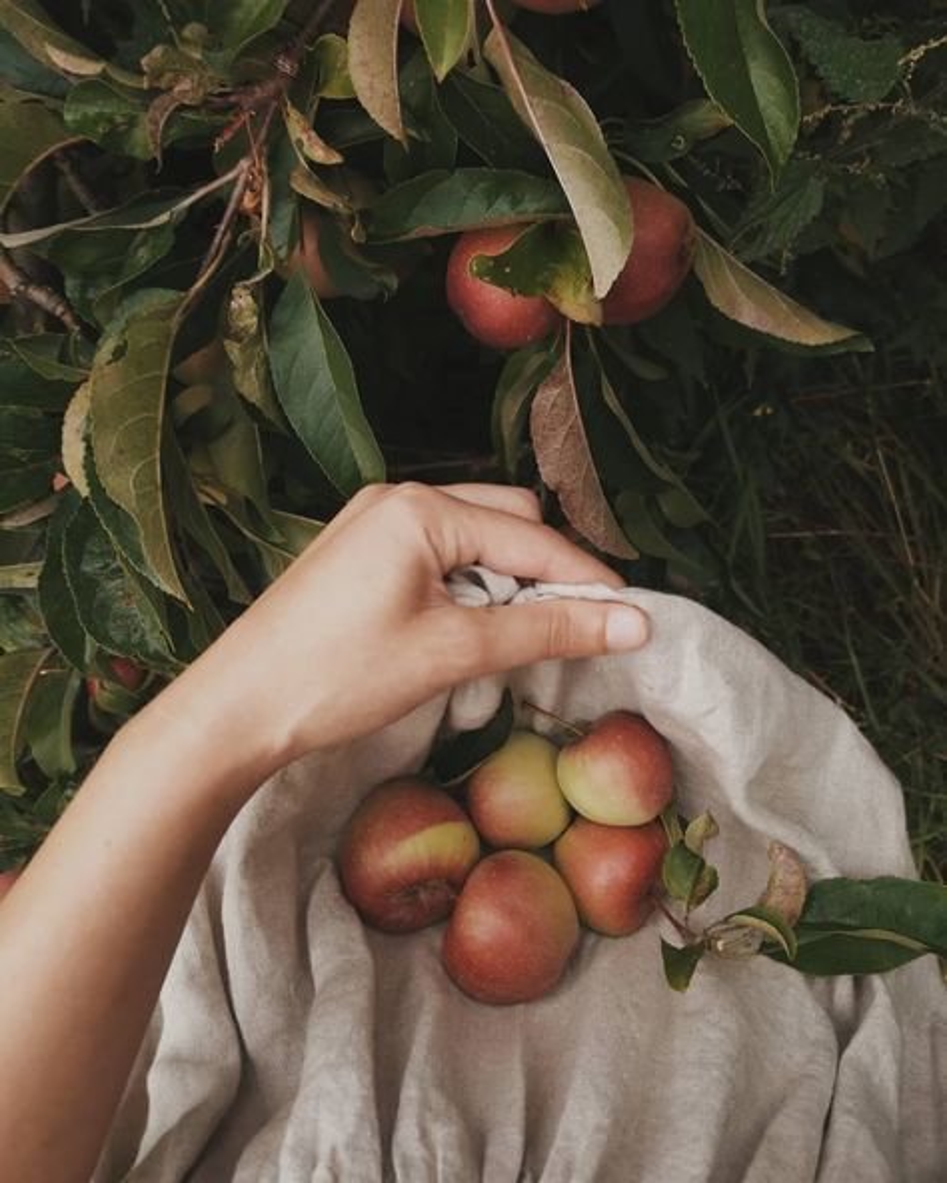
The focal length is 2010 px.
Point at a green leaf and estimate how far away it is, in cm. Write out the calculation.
Pixel: (136, 428)
Edge pixels: (130, 318), (160, 586)
Span in pixels = √((160 - 130)² + (586 - 318)²) = 270 px
Actual span ≈ 10.8 cm
Depth = focal length · actual span / span in pixels = 2010 · 10.8 / 270 = 80.4 cm
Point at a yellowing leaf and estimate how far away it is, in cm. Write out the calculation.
Pixel: (570, 152)
Edge pixels: (498, 22), (624, 264)
Span in pixels = √((624 - 498)² + (264 - 22)²) = 273 px
Actual span ≈ 10.1 cm
Depth = focal length · actual span / span in pixels = 2010 · 10.1 / 273 = 74.4 cm
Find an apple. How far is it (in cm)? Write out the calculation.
Pixel: (406, 856)
Edge pixels: (384, 930), (428, 784)
Span in pixels = √((428 - 384)² + (930 - 784)²) = 152 px
Actual span ≈ 6.9 cm
Depth = focal length · actual span / span in pixels = 2010 · 6.9 / 152 = 91.2 cm
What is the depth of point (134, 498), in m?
0.799
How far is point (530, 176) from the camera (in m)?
0.795
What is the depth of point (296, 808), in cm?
88.6
